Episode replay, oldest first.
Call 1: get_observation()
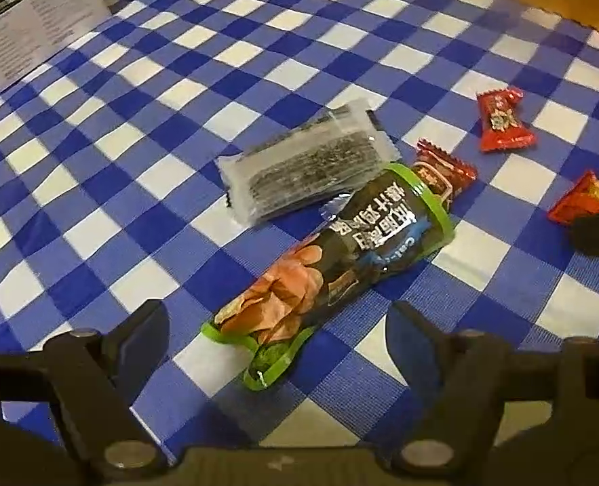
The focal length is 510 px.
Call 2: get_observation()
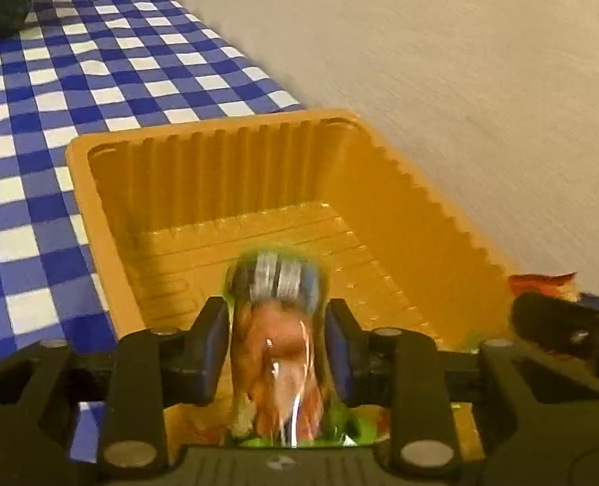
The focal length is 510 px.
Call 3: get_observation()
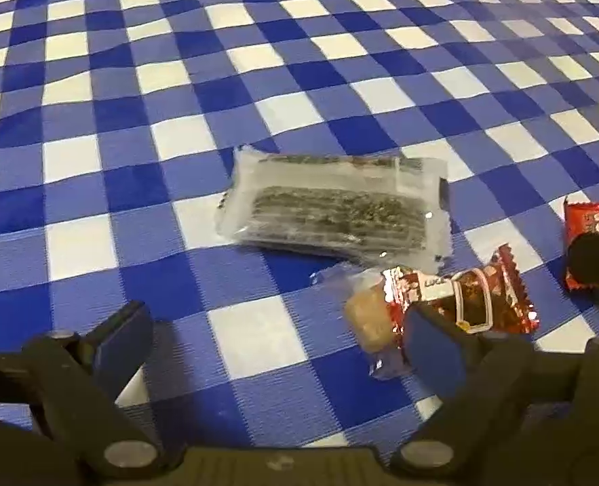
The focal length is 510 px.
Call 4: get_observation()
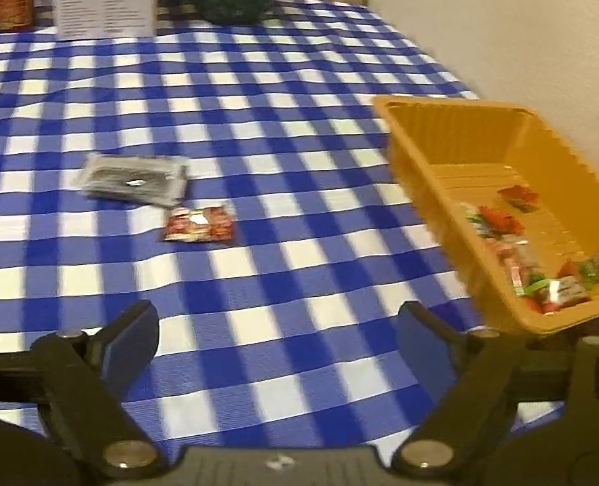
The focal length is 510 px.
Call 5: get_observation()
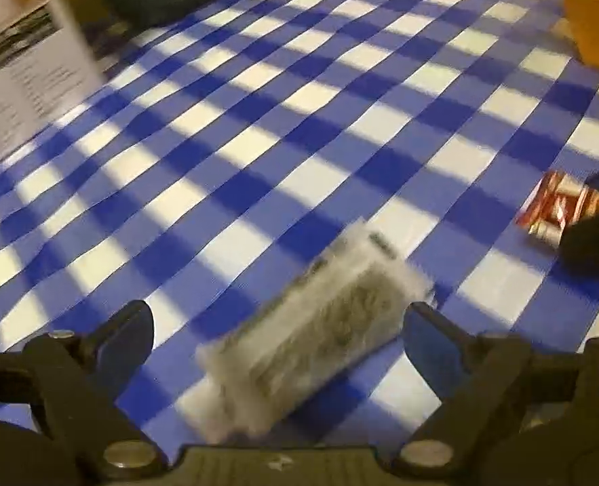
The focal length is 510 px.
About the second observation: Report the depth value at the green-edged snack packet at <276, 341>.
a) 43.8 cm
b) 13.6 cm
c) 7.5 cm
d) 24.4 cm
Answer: b)
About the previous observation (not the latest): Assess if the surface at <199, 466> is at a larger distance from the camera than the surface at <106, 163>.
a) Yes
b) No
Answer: b)
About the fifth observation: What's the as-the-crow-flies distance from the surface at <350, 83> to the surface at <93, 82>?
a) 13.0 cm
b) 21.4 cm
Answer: b)
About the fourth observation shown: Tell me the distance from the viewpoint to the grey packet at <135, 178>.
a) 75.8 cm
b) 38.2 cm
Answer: b)
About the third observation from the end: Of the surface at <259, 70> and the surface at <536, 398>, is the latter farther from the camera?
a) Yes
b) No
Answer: b)
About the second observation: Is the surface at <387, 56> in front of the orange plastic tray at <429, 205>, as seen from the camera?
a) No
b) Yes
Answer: a)
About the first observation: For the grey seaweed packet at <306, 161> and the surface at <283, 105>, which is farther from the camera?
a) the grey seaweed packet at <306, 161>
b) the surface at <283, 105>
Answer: b)
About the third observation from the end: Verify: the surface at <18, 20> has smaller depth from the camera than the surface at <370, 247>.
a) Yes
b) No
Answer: b)
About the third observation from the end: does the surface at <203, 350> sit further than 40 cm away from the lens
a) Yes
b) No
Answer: b)
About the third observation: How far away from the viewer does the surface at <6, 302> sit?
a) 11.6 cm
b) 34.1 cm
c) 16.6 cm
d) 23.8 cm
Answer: c)
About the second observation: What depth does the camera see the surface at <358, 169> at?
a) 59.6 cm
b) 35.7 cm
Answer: b)
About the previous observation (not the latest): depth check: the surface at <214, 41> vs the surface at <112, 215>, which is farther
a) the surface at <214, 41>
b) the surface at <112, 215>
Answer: a)
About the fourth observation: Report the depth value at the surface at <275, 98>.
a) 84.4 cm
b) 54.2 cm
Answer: b)
